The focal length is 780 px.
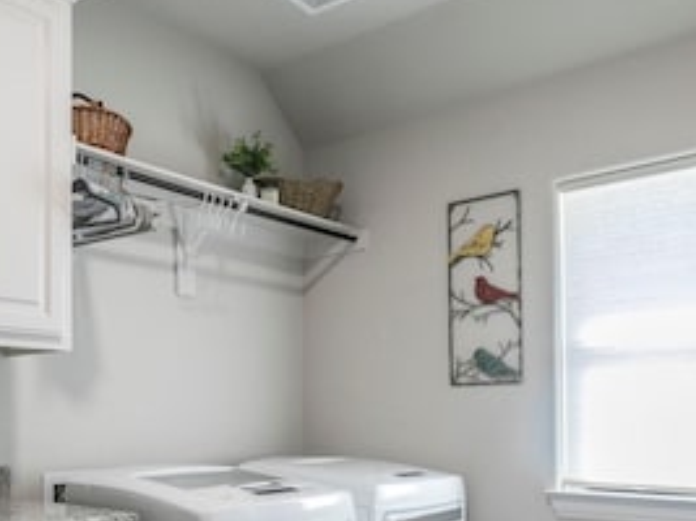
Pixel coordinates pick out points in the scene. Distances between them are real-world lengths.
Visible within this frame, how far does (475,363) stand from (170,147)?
144 cm

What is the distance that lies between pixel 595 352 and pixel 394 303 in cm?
84

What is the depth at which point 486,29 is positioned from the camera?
3.00 m

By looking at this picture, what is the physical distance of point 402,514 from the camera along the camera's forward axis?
2.62m

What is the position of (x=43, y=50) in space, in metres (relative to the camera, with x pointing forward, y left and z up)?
(2.12, 0.83, 0.56)

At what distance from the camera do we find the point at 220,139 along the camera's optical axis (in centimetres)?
322

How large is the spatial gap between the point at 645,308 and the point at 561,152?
2.13ft

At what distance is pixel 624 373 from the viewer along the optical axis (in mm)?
2847

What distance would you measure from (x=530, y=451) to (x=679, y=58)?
1.44m

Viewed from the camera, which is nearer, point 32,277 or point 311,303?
point 32,277

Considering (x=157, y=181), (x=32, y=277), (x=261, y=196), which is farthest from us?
(x=261, y=196)

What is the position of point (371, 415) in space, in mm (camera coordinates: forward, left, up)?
(3341, -94, -680)

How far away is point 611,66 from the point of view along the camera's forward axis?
3.00 meters

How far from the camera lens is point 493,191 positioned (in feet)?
10.4

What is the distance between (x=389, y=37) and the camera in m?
3.13

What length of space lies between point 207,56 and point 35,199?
1335 millimetres

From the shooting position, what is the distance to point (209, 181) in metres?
3.15

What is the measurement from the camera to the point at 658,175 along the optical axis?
2881 millimetres

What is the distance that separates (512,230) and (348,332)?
831 mm

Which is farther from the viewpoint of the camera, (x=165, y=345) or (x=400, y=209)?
(x=400, y=209)

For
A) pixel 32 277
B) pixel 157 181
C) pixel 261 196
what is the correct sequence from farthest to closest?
pixel 261 196
pixel 157 181
pixel 32 277

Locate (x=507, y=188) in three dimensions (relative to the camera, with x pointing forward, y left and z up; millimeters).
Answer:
(3148, -594, 257)

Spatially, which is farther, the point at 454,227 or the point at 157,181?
the point at 454,227
